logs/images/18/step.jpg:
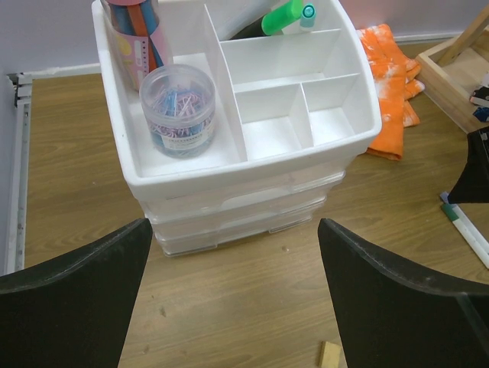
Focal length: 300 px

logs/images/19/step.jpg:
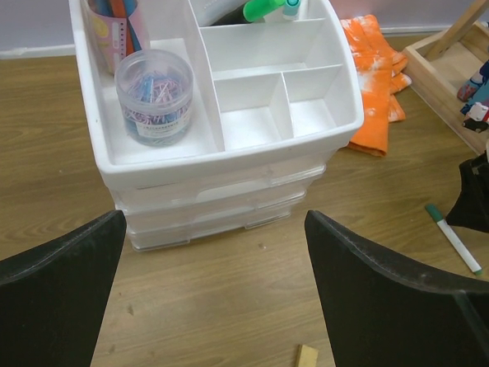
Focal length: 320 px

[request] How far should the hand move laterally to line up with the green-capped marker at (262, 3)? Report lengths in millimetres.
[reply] 36 right
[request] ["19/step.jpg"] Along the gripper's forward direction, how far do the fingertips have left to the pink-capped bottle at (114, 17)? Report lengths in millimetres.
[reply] 172
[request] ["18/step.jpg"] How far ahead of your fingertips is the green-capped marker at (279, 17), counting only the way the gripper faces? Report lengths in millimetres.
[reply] 199
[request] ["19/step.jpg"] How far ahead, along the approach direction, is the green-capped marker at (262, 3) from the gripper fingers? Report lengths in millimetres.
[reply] 203
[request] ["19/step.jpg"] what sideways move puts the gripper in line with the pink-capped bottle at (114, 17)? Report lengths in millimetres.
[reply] 81 left
